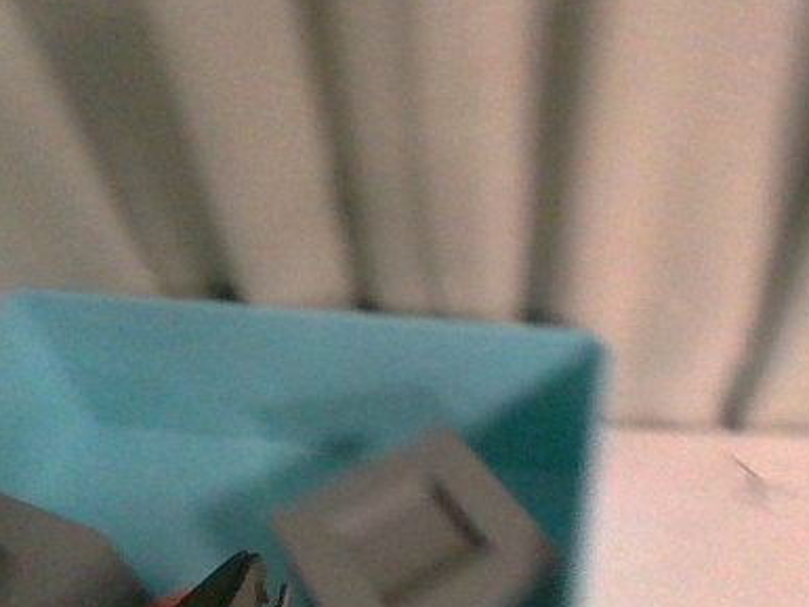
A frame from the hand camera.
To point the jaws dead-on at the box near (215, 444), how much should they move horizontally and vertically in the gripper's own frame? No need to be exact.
Go 17 centimeters to the left and 20 centimeters down.
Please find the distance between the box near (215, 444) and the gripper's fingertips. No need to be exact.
Around 41 centimeters, I'd say.
